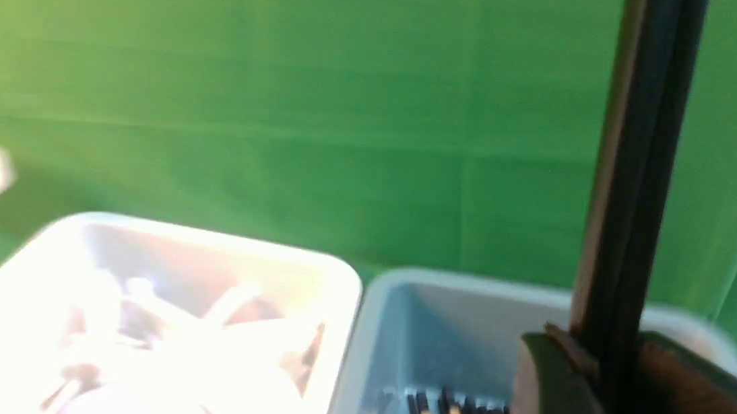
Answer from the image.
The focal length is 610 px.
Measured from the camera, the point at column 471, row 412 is 40.6 centimetres away.
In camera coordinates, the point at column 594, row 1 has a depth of 29.2 centimetres.
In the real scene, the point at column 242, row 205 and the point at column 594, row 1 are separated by 24.3 centimetres, point to point.
